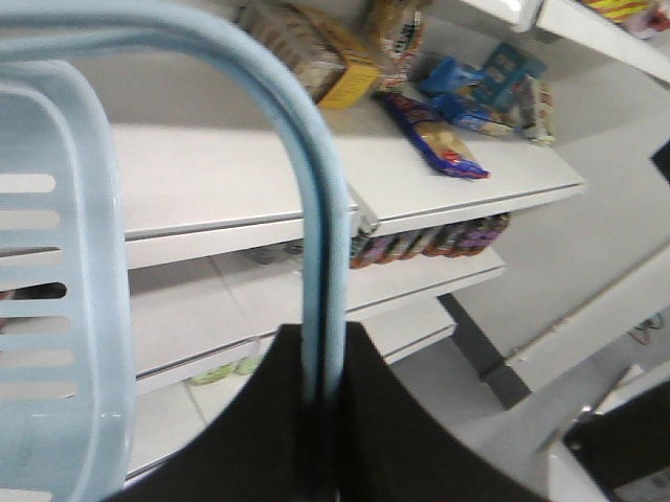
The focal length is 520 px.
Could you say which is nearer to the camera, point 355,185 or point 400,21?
point 355,185

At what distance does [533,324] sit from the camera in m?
1.591

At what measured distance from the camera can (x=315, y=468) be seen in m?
0.098

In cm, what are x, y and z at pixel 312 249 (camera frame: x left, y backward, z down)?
(0.2, -9.9, 0.4)

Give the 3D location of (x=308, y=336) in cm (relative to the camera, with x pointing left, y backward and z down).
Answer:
(0.3, -9.9, 2.0)

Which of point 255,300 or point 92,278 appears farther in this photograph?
point 255,300

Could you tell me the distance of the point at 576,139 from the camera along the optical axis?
1413mm

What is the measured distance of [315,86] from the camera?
740 mm

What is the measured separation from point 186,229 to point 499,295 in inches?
53.43

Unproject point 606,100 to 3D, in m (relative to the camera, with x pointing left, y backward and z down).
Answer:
(-0.738, -1.359, -0.337)

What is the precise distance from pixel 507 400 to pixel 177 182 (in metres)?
1.512

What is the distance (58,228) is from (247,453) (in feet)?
0.717

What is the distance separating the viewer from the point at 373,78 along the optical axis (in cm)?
76.4

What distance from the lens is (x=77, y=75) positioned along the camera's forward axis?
22.7 centimetres

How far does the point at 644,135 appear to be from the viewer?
1324mm

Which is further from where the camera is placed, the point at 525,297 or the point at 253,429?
the point at 525,297

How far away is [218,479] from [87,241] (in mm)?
212

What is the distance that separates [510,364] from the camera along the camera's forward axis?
164.7 cm

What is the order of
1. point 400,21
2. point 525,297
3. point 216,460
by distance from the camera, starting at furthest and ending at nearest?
point 525,297, point 400,21, point 216,460

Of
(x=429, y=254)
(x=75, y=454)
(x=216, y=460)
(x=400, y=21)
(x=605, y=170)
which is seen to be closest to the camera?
(x=216, y=460)

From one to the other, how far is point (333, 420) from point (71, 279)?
190mm

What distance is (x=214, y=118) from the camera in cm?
59.1

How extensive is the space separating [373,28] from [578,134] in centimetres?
81.3
